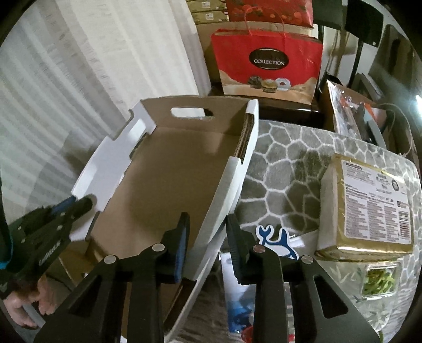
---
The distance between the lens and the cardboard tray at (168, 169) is 210 millimeters.
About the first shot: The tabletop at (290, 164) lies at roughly 183 millimeters from the camera.
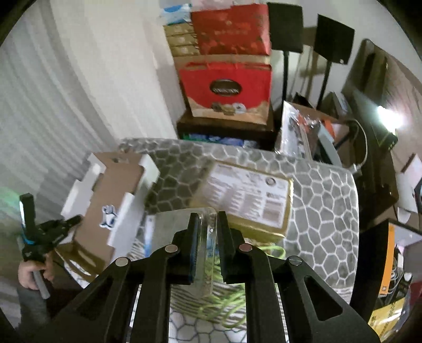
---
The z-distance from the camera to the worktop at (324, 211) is 232 millimeters.
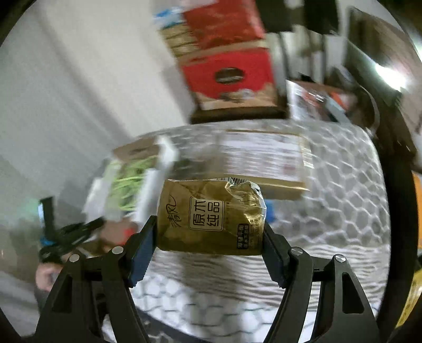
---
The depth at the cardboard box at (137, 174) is 333 millimeters.
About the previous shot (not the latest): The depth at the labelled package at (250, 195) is 215 millimeters.
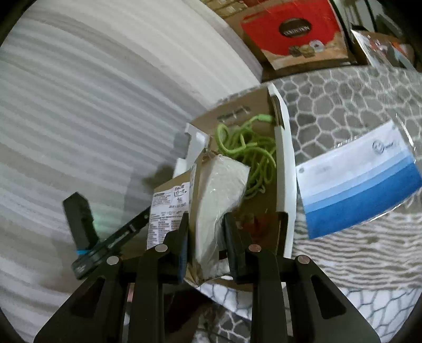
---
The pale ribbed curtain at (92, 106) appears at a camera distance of 299 millimeters.
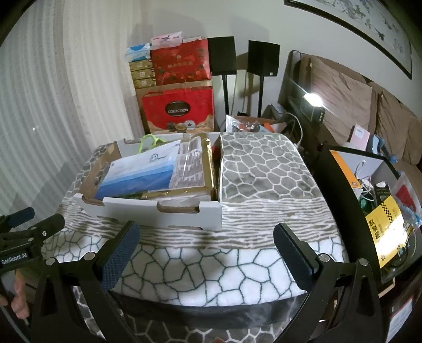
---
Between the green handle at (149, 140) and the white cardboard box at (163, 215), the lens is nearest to the white cardboard box.
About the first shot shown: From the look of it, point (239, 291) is 131 millimeters from the camera.
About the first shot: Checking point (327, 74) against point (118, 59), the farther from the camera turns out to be point (327, 74).
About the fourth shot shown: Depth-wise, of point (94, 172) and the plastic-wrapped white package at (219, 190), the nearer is the plastic-wrapped white package at (219, 190).
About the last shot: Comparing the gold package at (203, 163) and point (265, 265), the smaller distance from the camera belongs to point (265, 265).
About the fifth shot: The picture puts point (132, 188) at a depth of 226 millimeters.
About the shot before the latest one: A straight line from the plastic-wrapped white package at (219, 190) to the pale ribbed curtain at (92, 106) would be 386 millimeters long.
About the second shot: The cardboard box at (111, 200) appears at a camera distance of 314 millimeters.
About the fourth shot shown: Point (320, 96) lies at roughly 186 millimeters from the camera.
